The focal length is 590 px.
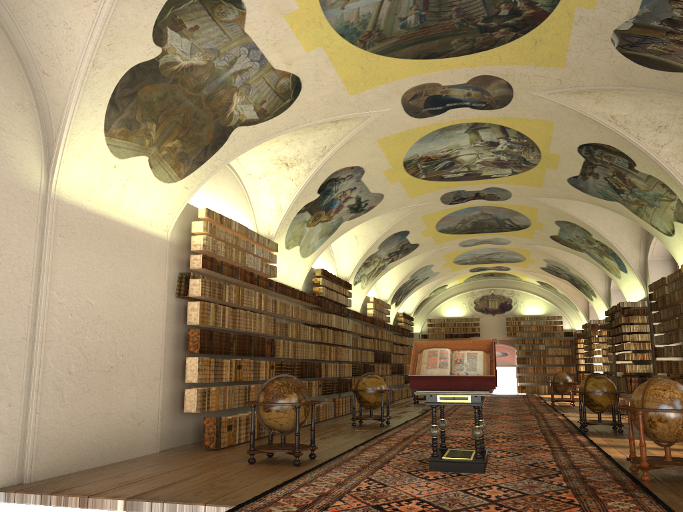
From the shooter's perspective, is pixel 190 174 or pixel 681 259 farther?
pixel 681 259

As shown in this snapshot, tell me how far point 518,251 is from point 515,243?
1857 millimetres

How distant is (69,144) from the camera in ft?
28.7

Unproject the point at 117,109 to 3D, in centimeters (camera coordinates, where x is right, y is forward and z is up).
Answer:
(-347, 915, 245)

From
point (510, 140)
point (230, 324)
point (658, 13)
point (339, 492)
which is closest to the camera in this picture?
point (339, 492)

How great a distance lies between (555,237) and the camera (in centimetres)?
2443

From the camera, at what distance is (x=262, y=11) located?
9203 millimetres

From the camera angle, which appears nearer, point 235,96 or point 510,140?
point 235,96

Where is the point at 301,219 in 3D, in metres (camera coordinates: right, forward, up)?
(-1.12, 16.72, 1.38)

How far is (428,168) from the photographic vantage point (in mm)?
17536

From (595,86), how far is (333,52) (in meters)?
5.18

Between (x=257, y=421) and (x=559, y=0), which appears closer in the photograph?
(x=559, y=0)

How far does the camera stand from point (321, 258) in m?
21.7

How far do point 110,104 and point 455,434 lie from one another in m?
10.1

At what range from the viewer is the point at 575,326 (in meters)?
37.4

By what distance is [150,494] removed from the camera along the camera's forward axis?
731 cm

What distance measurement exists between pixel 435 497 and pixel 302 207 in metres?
10.4

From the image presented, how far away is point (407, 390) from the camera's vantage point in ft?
105

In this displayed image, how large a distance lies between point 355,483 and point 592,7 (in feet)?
26.3

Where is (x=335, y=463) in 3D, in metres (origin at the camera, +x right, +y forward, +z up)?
(-0.10, 9.59, -3.17)

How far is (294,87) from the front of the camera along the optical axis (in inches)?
450

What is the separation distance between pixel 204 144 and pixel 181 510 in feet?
22.5

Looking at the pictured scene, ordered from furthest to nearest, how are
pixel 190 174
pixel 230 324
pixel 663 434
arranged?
pixel 230 324 → pixel 190 174 → pixel 663 434
